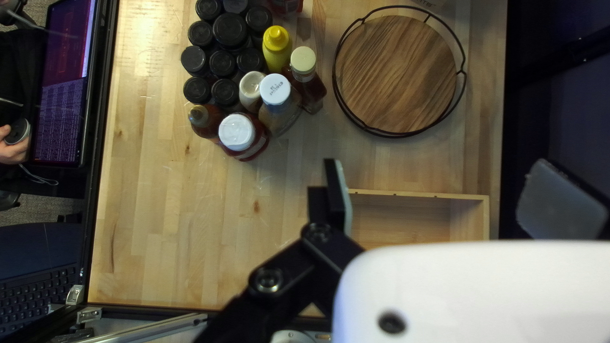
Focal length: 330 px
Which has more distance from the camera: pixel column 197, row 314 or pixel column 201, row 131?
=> pixel column 197, row 314
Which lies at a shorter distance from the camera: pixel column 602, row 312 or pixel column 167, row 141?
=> pixel column 602, row 312
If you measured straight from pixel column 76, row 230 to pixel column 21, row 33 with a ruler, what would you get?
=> 525 millimetres
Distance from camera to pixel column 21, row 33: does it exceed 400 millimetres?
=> yes
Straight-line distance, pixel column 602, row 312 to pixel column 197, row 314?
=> 634 millimetres
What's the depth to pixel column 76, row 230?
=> 835 millimetres
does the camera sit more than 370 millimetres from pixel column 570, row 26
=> yes
